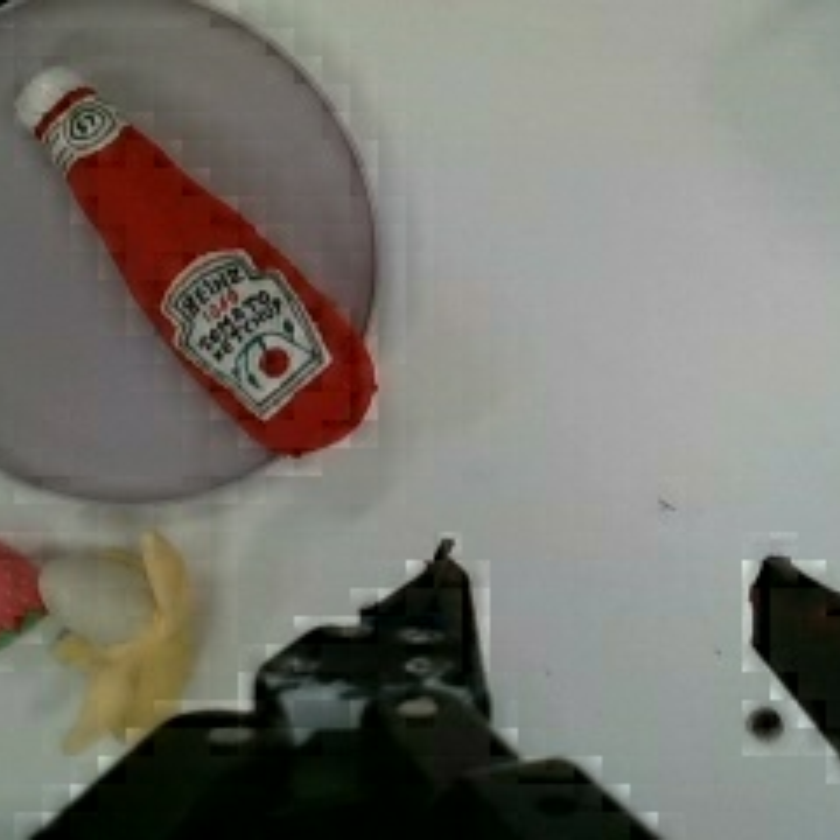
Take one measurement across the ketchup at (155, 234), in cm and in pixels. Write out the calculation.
True size ≈ 22.1 cm
Endpoints: (23, 102), (350, 428)
Apparent size = sqrt((350 - 23)^2 + (428 - 102)^2) = 462 px
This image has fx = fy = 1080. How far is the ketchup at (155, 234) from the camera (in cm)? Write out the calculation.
Distance = focal length * true size / apparent size = 1080 * 22.1 / 462 = 51.7 cm
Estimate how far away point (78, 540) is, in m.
0.545
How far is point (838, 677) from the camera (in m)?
0.156
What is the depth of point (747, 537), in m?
0.543
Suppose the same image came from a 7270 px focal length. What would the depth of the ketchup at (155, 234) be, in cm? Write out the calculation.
Distance = focal length * true size / apparent size = 7270 * 22.1 / 462 = 347.8 cm
